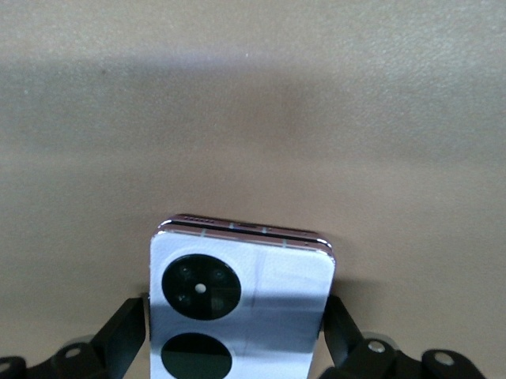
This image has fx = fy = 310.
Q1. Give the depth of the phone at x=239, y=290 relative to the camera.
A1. around 12.7 centimeters

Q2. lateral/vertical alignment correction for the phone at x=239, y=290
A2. 0.4 centimeters to the right / 2.2 centimeters up

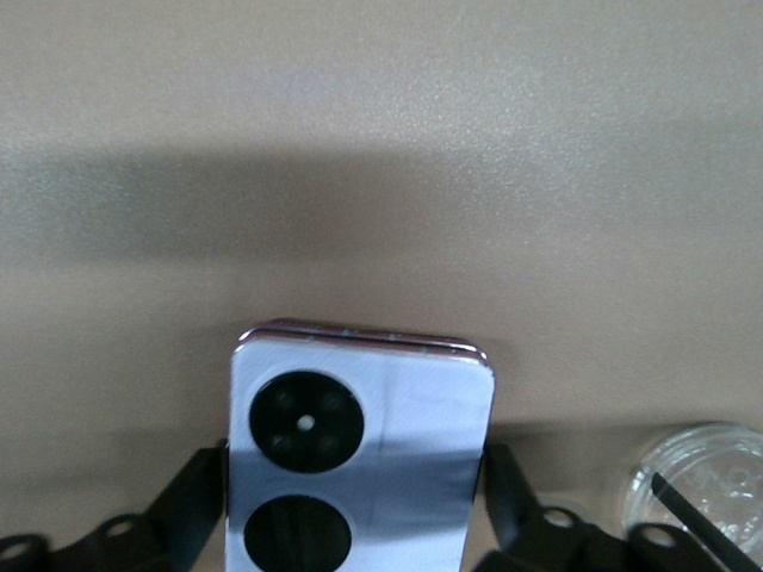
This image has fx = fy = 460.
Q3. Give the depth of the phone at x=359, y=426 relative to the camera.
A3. around 13.3 centimeters

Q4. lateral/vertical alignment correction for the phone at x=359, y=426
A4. 0.3 centimeters to the right / 2.3 centimeters up

